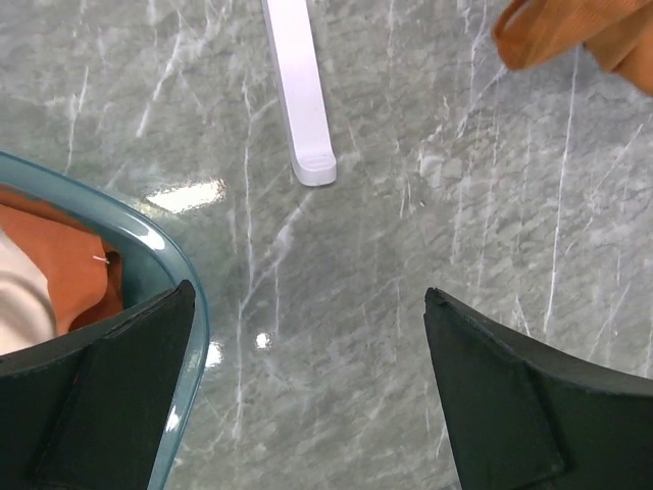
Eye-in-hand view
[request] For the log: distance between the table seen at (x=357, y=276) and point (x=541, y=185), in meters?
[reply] I'd say 0.194 meters.
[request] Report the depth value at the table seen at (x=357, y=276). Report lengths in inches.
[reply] Its depth is about 13.1 inches.
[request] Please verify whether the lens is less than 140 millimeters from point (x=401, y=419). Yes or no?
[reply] no
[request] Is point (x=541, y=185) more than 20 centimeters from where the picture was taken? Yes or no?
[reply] yes
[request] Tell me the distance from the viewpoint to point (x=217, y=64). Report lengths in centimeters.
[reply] It's roughly 30.0 centimeters from the lens.
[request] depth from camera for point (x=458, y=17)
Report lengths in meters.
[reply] 0.340 meters or so.
